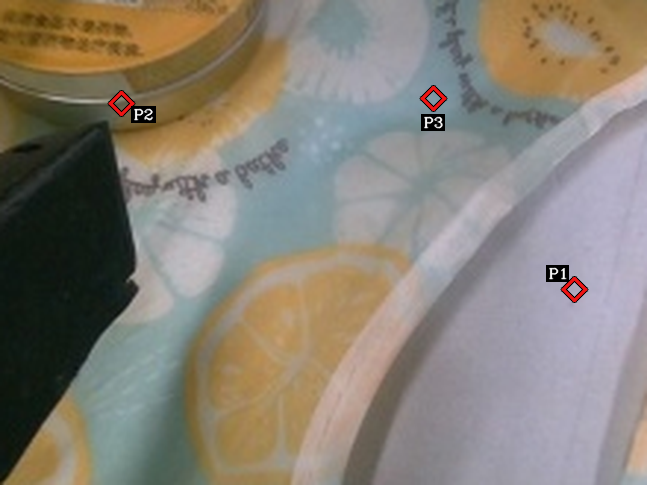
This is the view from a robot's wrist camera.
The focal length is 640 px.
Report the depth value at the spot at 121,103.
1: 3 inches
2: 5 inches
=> 2
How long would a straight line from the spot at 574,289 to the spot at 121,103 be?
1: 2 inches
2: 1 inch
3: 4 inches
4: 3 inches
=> 3
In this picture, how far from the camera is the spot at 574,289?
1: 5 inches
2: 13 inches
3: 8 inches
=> 1
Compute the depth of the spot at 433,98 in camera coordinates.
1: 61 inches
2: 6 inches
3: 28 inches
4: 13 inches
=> 2
